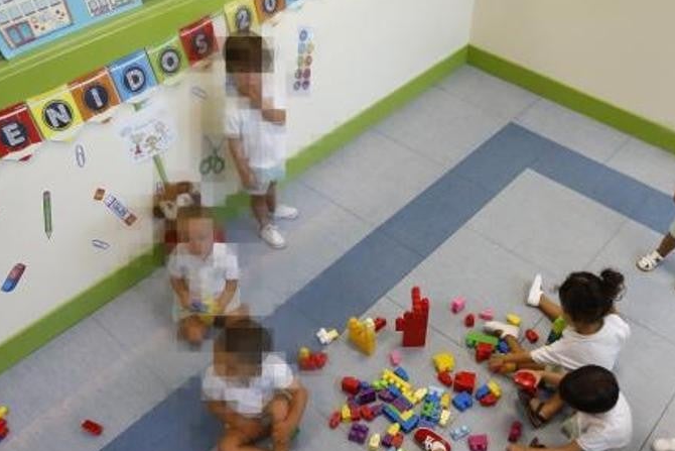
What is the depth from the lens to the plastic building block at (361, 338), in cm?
301.6
